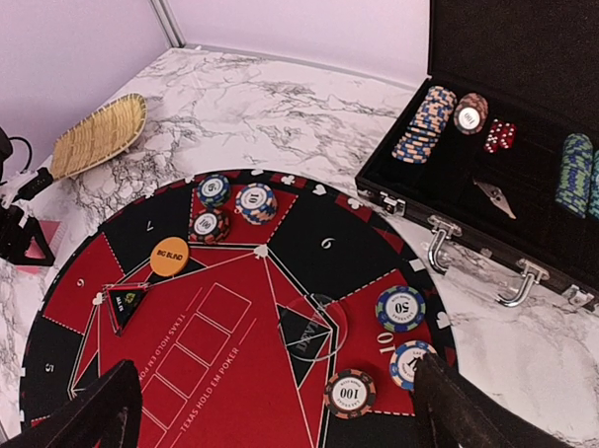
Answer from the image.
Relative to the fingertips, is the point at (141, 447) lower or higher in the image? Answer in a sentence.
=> The point at (141, 447) is lower in the image.
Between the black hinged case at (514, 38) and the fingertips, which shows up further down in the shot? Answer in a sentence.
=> In the shot, the fingertips appear further down.
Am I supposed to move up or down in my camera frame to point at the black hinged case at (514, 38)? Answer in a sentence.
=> To aim directly at the black hinged case, the end effector must shift, in its own camera frame, up.
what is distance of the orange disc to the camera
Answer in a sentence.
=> The camera is separated from the orange disc by 36.4cm.
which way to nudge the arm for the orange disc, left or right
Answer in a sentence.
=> To bring the tool in line with the orange disc, nudge it left.
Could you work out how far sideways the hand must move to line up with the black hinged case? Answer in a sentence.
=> Compared with the fingertips, the black hinged case sits off to the side by 26.4cm to the right.
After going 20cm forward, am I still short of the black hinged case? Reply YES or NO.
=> YES
